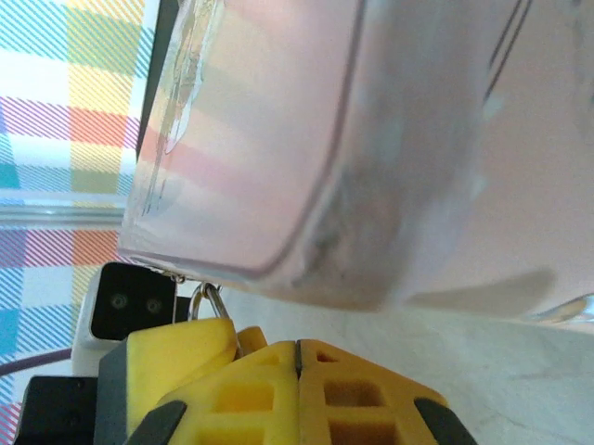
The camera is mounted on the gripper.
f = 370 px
more distant of the surface at [152, 336] / the surface at [148, 64]: the surface at [148, 64]
farther object (the surface at [506, 379] | the surface at [328, 375]): the surface at [506, 379]
measured distance the surface at [179, 367] to the surface at [328, 375]: 5.7 cm
the surface at [179, 367] camera depth: 10.9 cm
the surface at [419, 427] depth (from camera): 5.6 cm
sensor-to-surface at [97, 277] distance: 18.5 cm
the surface at [97, 277]–the surface at [152, 336] distance: 8.6 cm
